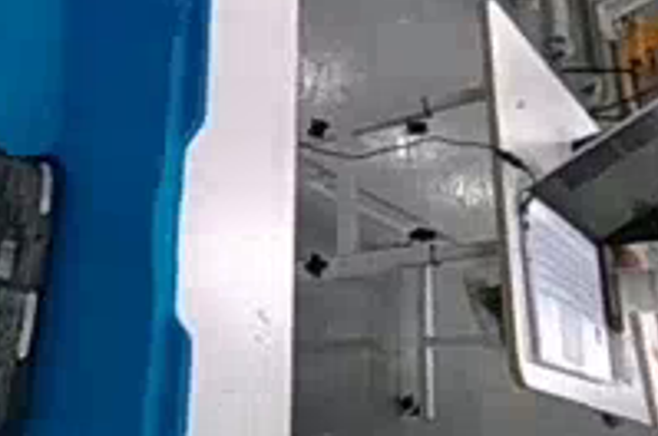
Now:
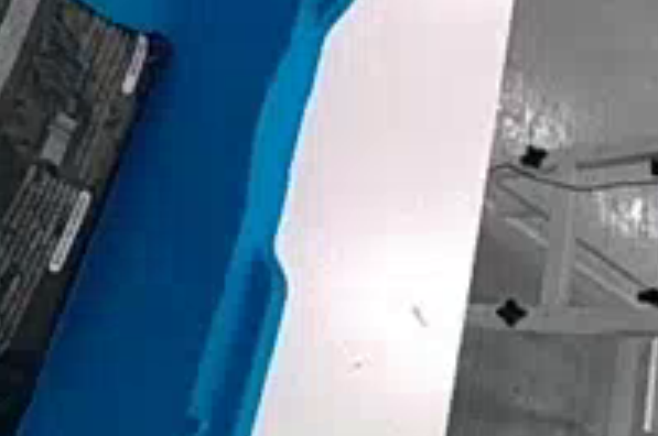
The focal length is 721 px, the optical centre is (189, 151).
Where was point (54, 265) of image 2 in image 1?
[21, 353]
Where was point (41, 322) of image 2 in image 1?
[18, 399]
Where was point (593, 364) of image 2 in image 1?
[383, 294]
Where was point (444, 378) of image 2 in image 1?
[284, 356]
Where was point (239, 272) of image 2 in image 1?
[159, 338]
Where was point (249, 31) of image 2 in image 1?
[131, 151]
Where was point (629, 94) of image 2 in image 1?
[385, 52]
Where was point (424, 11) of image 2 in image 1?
[235, 75]
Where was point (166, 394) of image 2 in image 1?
[123, 431]
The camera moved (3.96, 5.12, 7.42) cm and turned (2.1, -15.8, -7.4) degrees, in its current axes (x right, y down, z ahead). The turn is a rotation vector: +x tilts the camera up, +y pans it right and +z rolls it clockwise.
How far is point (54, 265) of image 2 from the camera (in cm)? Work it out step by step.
In image 1: (21, 353)
Lens distortion: small
Without the rotation = (21, 353) rotated by (-2.1, 15.8, 7.4) degrees = (196, 365)
Parallax in x = 196 - 54 = 142 px
Pixels from centre = 196 - 189 = 7 px
Depth = (focal length * move right - pixels from centre * move ahead) / parallax = (721 * 3.96 - 7 * 7.42) / 142 = (2855.16 - 51.94) / 142 = 2803.22 / 142 = 19.7 cm
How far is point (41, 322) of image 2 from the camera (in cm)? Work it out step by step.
In image 1: (18, 399)
Lens distortion: small
Without the rotation = (18, 399) rotated by (-2.1, 15.8, 7.4) degrees = (187, 409)
Parallax in x = 187 - 41 = 146 px
Pixels from centre = 187 - 189 = -2 px
Depth = (focal length * move right - pixels from centre * move ahead) / parallax = (721 * 3.96 - (-2) * 7.42) / 146 = (2855.16 - (-14.84)) / 146 = 2870 / 146 = 19.7 cm
